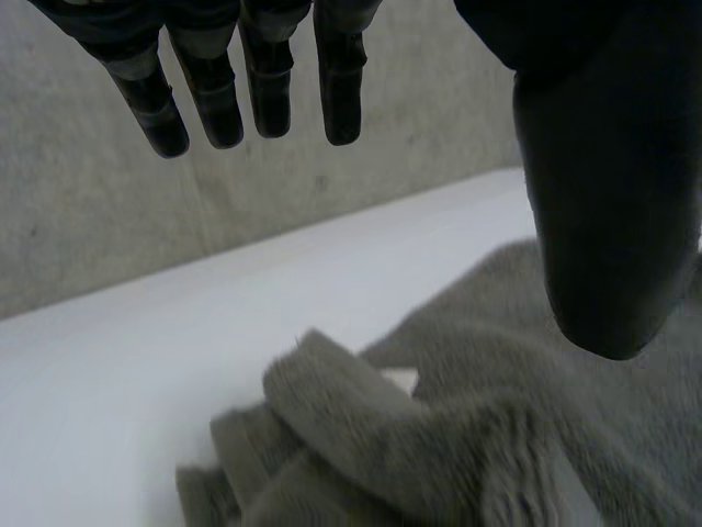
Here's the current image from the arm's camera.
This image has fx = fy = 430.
- Which is closest to the camera between pixel <398, 46> and pixel <126, 471>?
= pixel <126, 471>
- So how far is pixel <58, 266> from pixel <126, 471>, in meters? A rough figure will do. Number only.
= 0.45
- Depth check: which is nearer the camera, pixel <486, 166> or pixel <58, 266>?
= pixel <58, 266>
- Okay, pixel <93, 100> versus pixel <298, 198>: which one's closer to the camera?
= pixel <93, 100>
- For this image, determine the depth of pixel <91, 233>. In meters, please. A rough figure will do. Number only.
= 0.59
- How much distance lies between pixel <486, 166> and pixel <298, 198>, point to point, in meters? A rough figure will do. Number only.
= 0.44
